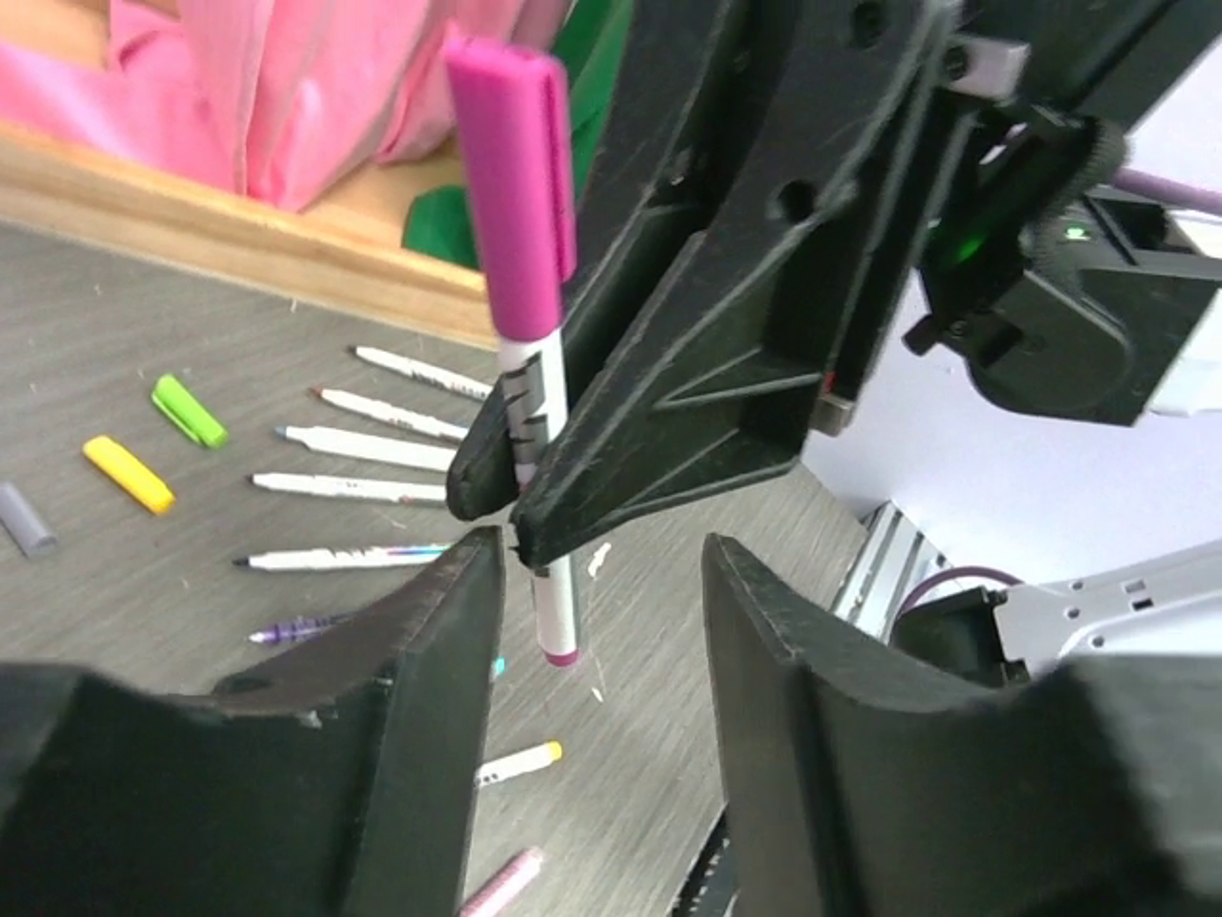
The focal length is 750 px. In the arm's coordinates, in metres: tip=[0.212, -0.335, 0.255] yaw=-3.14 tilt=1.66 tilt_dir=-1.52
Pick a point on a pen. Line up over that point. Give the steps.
Pen: pixel (510, 106)
Spot straight below the gripper: (600, 546)
Gap right in the picture ≈ -0.053 m
Gap up in the picture ≈ 0.000 m
Picture right, in the arm's axes = (cos(yaw), sin(yaw)) = (cos(-3.14), sin(-3.14)) = (-1.000, -0.002)
Picture up, in the arm's axes = (-sin(yaw), cos(yaw)) = (0.002, -1.000)
Move = gap right * picture right + gap up * picture up = -0.053 * (-1.000, -0.002) + 0.000 * (0.002, -1.000) = (0.053, 0.000) m
Target = tip + move = (0.212, -0.335) + (0.053, 0.000) = (0.265, -0.335) m
Length of the move = sqrt(0.053^2 + 0.000^2) = 0.053 m
Lined up before moving (within 0.02 m)? 0.053 >= 0.02, so no
